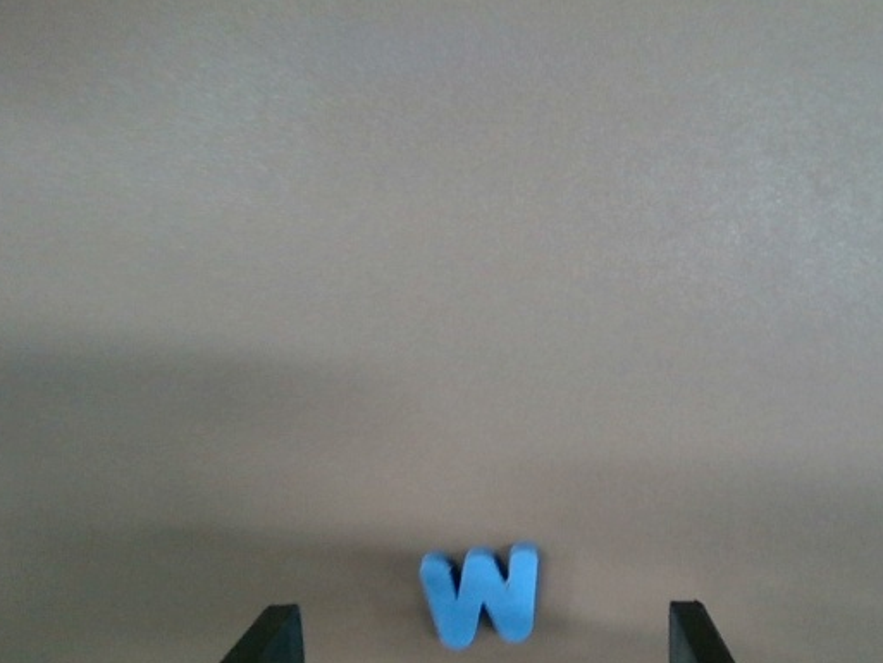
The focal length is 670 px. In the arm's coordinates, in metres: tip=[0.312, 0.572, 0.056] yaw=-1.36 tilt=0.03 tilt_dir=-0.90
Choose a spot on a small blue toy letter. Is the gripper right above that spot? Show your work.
Small blue toy letter: pixel (482, 586)
Going straight down, the gripper lands at: (492, 531)
Error right in the image ≈ -0.003 m
Error up in the image ≈ -0.016 m
Image right, in the arm's axes = (cos(yaw), sin(yaw)) = (cos(-1.36), sin(-1.36)) = (0.209, -0.978)
Image up, in the arm's axes = (-sin(yaw), cos(yaw)) = (0.978, 0.209)
Move = error right × image right + error up × image up = -0.003 × (0.209, -0.978) + (-0.016) × (0.978, 0.209) = (-0.016, 0.000) m
Goal = tip + move = (0.312, 0.572) + (-0.016, 0.000) = (0.296, 0.572) m
Length of the move = √((-0.016)² + 0.000²) = 0.016 m
Lined up (within 0.02 m)? 0.016 < 0.02, so yes
